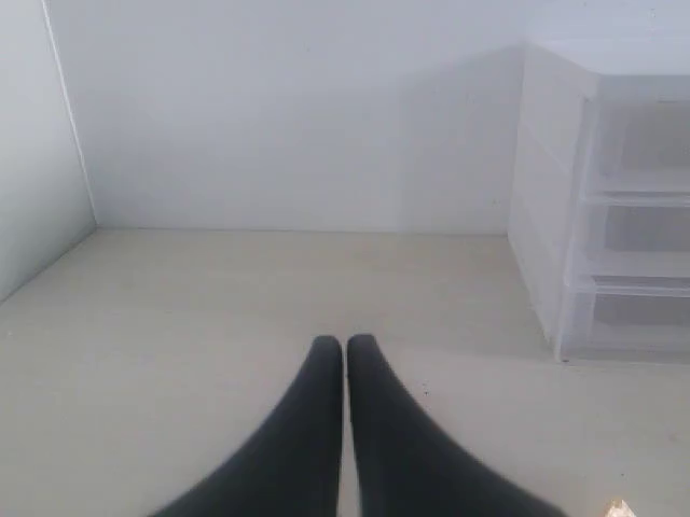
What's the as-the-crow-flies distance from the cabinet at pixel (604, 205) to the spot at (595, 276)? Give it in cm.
6.1 centimetres

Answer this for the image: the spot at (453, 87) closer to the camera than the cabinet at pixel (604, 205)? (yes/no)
No

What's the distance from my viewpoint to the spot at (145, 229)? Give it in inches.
28.9 inches

